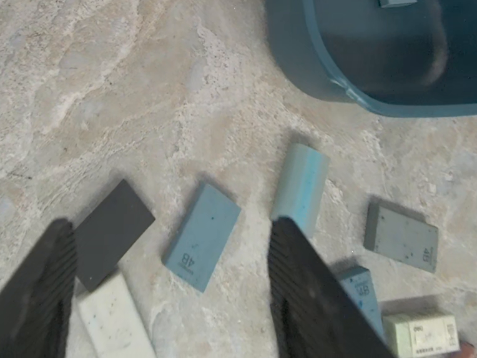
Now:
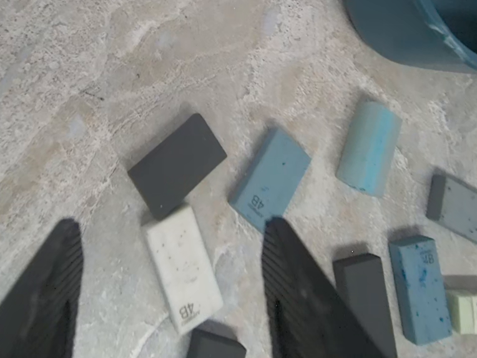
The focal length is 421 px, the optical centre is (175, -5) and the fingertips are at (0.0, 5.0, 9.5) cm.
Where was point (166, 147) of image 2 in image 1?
[93, 219]
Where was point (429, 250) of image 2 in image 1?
[365, 282]
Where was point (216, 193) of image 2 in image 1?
[150, 253]
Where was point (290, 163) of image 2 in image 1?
[219, 217]
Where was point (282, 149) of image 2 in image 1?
[210, 204]
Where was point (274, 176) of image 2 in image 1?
[203, 232]
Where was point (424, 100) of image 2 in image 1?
[357, 131]
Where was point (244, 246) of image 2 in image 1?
[180, 302]
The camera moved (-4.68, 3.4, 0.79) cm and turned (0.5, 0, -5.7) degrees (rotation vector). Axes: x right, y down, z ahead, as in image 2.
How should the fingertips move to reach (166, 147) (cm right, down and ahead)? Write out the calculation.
In image 1: (93, 219)
Lens distortion: small
Without the rotation = (93, 219) rotated by (-0.5, 0, 5.7) degrees = (70, 214)
Disparity in x = 70 − 166 = -96 px
Pixels from centre = 70 − 175 = -105 px
Depth = (focal length × move right − pixels from centre × move ahead) ÷ disparity = (421 × (-4.68) − (-105) × 0.79) ÷ (-96) = (-1970.28 − (-82.95)) ÷ (-96) = -1887.33 ÷ (-96) = 19.7 cm
Right of the camera ≈ -0.4 cm
Down from the camera ≈ 6.7 cm
Offset = (right, down, depth) − fingertips = (-0.4, 6.7, 19.7) − (0.0, 5.0, 9.5) = (-0.4, 1.7, 10.2) cm
If I closed now, would that point be between the fingertips? no
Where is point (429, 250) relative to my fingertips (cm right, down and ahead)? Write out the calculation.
In image 1: (365, 282)
Lens distortion: small
Without the rotation = (365, 282) rotated by (-0.5, 0, 5.7) degrees = (336, 305)
Disparity in x = 336 − 429 = -93 px
Pixels from centre = 336 − 175 = 161 px
Depth = (focal length × move right − pixels from centre × move ahead) ÷ disparity = (421 × (-4.68) − 161 × 0.79) ÷ (-93) = (-1970.28 − 127.19) ÷ (-93) = -2097.47 ÷ (-93) = 22.6 cm
Right of the camera ≈ 13.7 cm
Down from the camera ≈ 12.9 cm
Offset = (right, down, depth) − fingertips = (13.7, 12.9, 22.6) − (0.0, 5.0, 9.5) = (13.7, 7.9, 13.1) cm
If I closed now, would that point be between the fingertips? no
